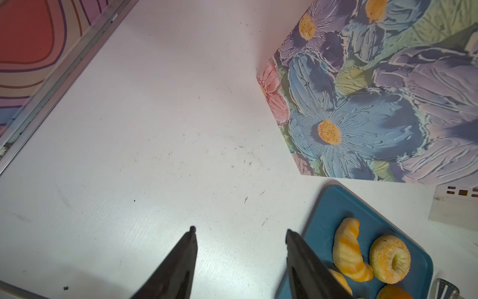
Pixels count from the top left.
If the image were cropped to keep only x < width / 2, would the part of the blue tray @ (339,206) be cut out?
yes
To push the blue tray @ (339,206) off the nearer of the photo's left and right edges, which side of it do I poke, right or left?
left
